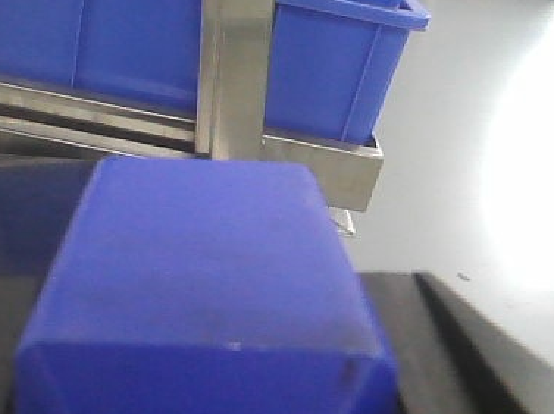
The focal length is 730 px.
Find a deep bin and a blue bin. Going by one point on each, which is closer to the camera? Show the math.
Deep bin: at (71, 13), depth ≈ 70.6 cm
Blue bin: at (204, 358), depth ≈ 7.4 cm
Comparison: 7.4 < 70.6
Closer: blue bin
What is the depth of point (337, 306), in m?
0.081
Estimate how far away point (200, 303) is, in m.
0.082
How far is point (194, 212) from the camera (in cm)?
10.3
